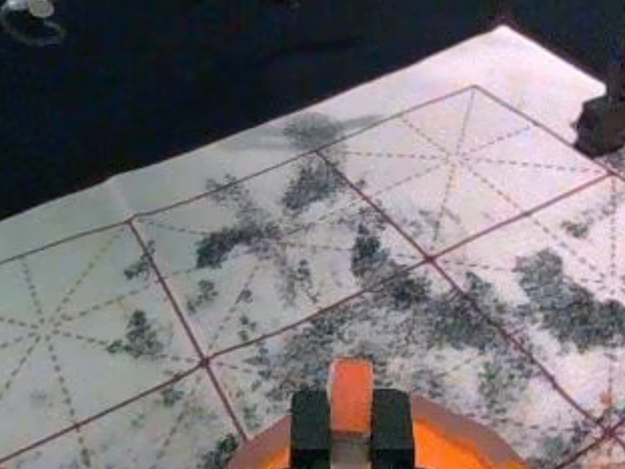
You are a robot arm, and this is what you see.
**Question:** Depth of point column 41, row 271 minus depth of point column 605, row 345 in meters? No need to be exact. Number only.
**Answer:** 0.07

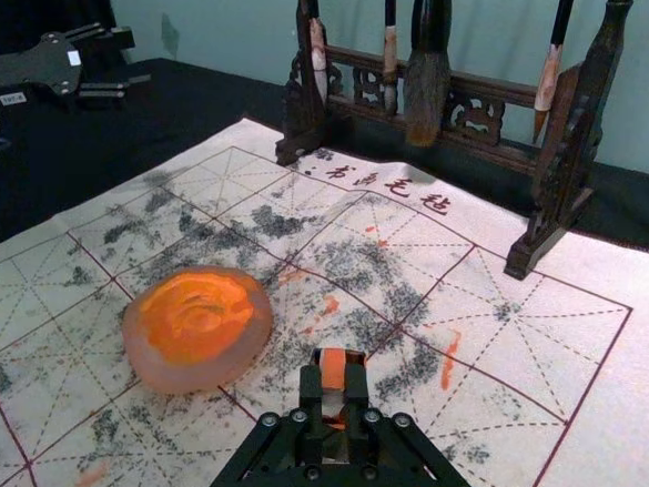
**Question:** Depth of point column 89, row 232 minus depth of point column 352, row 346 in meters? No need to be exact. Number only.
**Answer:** 0.13

